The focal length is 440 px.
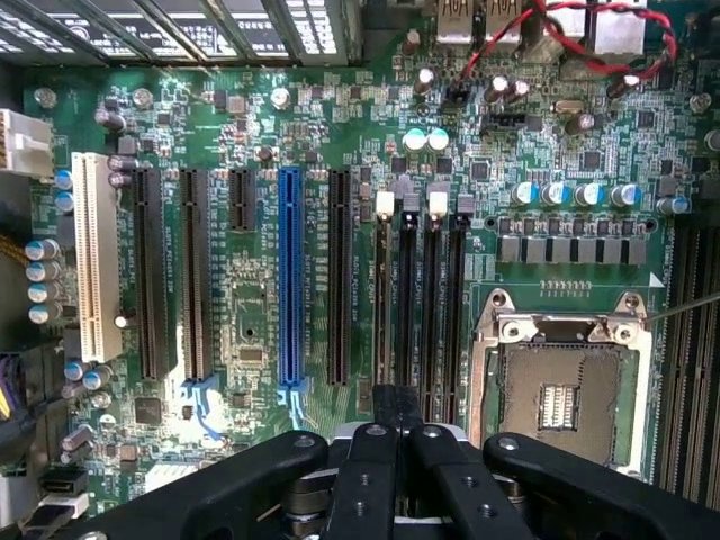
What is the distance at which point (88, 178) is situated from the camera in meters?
0.18

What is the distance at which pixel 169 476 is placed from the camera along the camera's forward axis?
0.19 metres

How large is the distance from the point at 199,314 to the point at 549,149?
6.40 inches

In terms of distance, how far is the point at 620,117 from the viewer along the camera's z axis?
0.594 feet

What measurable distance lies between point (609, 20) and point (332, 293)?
0.14 meters

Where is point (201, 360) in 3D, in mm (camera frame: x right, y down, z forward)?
(-68, 37, 191)

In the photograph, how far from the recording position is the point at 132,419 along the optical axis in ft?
0.67

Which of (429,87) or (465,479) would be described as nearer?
(465,479)

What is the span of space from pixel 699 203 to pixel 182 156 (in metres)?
0.22

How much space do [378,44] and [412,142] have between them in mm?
45

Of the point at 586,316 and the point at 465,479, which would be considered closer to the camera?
the point at 465,479

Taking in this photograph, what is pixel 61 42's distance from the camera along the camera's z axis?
0.16 metres

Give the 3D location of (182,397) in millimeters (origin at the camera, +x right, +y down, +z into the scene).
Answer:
(-74, 52, 186)

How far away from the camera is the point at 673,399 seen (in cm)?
19.1

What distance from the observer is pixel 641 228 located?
7.26 inches

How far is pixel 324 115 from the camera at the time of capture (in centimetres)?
18.5

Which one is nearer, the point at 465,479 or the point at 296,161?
the point at 465,479

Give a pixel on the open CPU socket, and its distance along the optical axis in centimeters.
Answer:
(563,394), 19.2 centimeters
